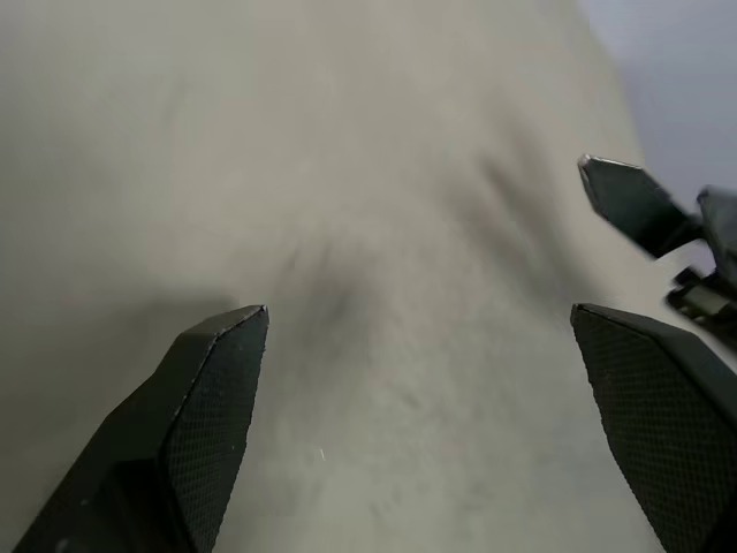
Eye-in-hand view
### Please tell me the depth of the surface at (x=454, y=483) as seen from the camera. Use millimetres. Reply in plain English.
Looking through the camera, the surface at (x=454, y=483) is about 156 mm away.

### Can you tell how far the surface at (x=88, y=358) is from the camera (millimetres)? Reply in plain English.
From the lens, the surface at (x=88, y=358) is about 89 mm away.

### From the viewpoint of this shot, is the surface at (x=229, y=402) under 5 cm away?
nope

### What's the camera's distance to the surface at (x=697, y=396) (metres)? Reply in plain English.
The surface at (x=697, y=396) sits 0.063 m from the camera.

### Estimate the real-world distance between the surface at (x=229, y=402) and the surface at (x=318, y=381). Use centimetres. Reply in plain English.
Between the surface at (x=229, y=402) and the surface at (x=318, y=381), the distance is 5.2 cm.

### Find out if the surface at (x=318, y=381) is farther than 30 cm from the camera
nope

